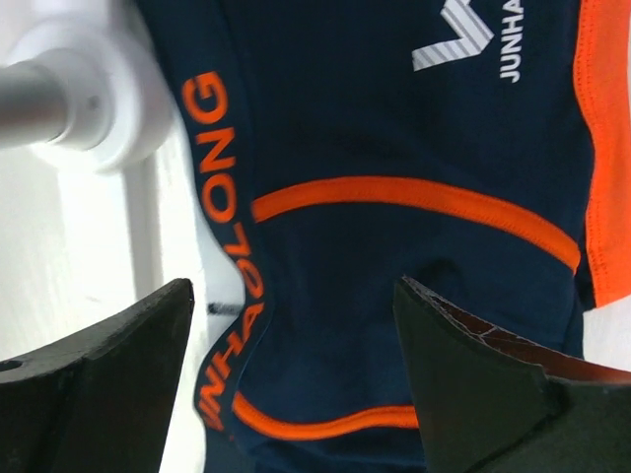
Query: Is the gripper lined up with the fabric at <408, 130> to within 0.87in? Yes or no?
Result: no
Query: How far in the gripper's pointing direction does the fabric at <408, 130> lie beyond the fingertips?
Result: 50mm
